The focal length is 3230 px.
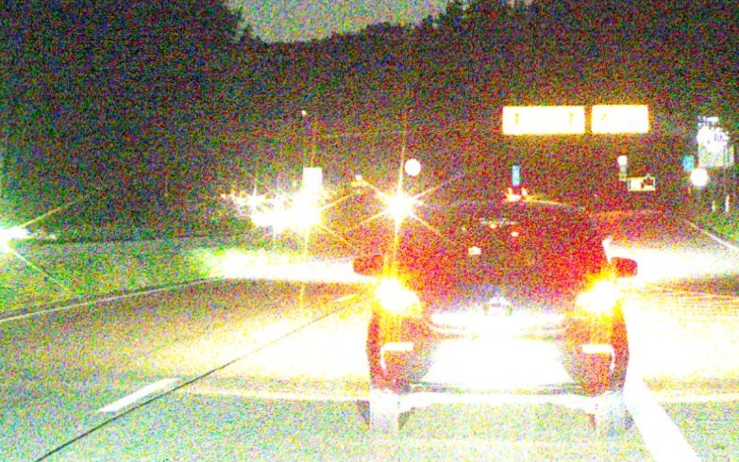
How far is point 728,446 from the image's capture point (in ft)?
64.9

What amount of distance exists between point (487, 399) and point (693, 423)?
11.6 feet

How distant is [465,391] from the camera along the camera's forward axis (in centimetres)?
1875

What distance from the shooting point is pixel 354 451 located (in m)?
19.3

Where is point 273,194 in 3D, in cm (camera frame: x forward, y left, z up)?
(7829, 232, 87)

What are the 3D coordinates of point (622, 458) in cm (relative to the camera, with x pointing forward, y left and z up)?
(1891, -148, -133)

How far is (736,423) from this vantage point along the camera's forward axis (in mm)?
21903

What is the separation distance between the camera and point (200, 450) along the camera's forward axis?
19376 mm

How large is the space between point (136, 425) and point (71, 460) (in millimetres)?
2715

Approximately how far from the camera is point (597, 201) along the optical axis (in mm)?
18775

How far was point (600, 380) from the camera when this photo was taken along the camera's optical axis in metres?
18.8

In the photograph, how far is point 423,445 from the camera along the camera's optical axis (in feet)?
63.0

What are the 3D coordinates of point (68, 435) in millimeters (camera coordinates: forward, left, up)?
(20163, 1872, -1263)

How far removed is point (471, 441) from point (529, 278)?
5.07 feet

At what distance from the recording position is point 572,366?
1884cm
